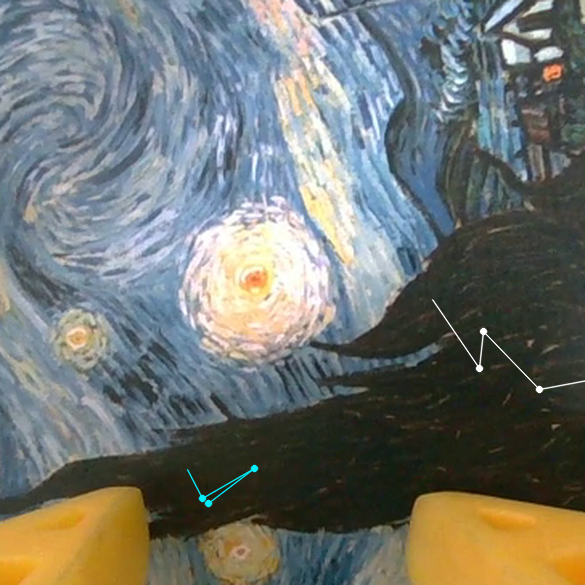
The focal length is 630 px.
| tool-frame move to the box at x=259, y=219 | 0.010 metres left, 0.040 metres up, 0.018 metres forward |
